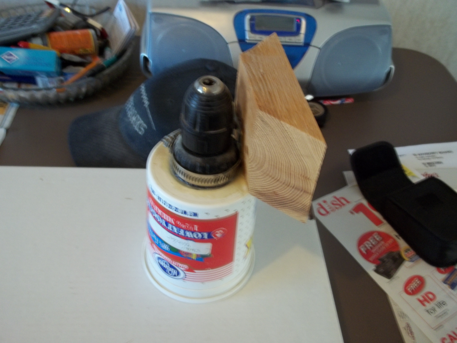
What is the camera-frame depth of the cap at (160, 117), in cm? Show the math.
Edges: (75, 162), (236, 73)
True size across the view ≈ 23.1 cm
Apparent size = √((236 - 75)² + (162 - 73)²) = 184 px
Focal length ≈ 440 px
Depth = focal length · true size / apparent size = 440 · 23.1 / 184 = 55.2 cm
